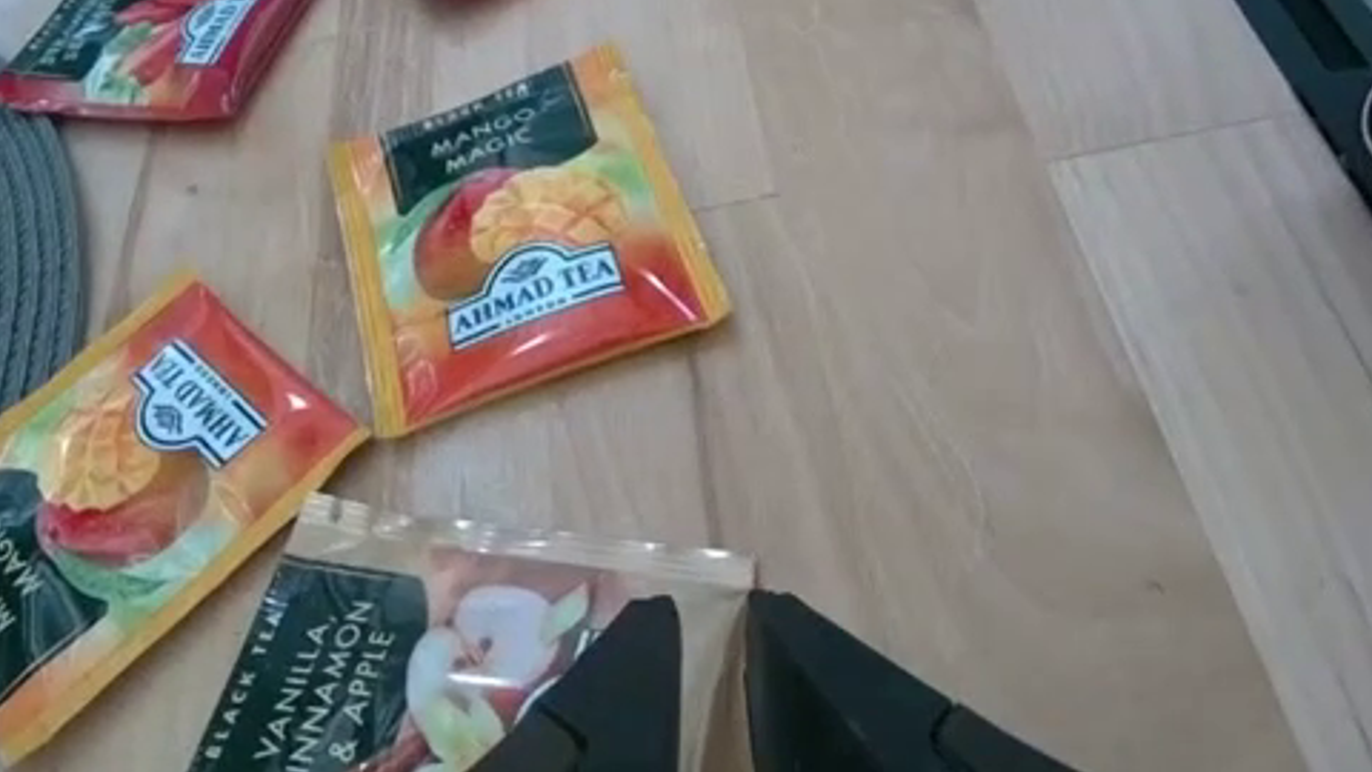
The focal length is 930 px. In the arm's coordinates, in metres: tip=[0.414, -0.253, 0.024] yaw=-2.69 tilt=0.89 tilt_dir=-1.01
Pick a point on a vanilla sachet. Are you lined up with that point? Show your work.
Vanilla sachet: at (424, 673)
Spot straight below the gripper: (713, 673)
Offset right in the image ≈ -0.042 m
Offset up in the image ≈ 0.003 m
Image right, in the arm's axes = (cos(yaw), sin(yaw)) = (cos(-2.69), sin(-2.69)) = (-0.900, -0.436)
Image up, in the arm's axes = (-sin(yaw), cos(yaw)) = (0.436, -0.900)
Move = offset right × image right + offset up × image up = -0.042 × (-0.900, -0.436) + 0.003 × (0.436, -0.900) = (0.039, 0.016) m
Target = tip + move = (0.414, -0.253) + (0.039, 0.016) = (0.453, -0.237) m
Distance to move = √(0.039² + 0.016²) = 0.042 m
Lined up (within 0.02 m)? 0.042 ≥ 0.02, so no
